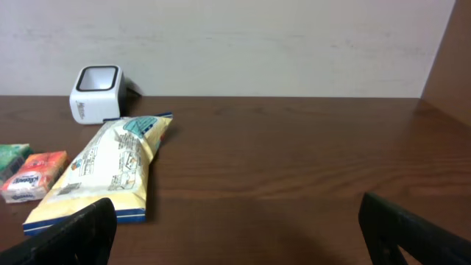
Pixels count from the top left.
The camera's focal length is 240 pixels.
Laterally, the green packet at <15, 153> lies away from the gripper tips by 318 millimeters to the left.
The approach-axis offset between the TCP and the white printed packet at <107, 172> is 181 millimeters.
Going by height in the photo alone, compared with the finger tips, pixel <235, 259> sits lower.
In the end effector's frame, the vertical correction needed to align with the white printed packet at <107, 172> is 102 millimeters down.
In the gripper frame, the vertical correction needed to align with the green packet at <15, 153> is 101 millimeters down.
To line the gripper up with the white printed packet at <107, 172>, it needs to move 162 millimeters to the left.
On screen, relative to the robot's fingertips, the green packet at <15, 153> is higher.
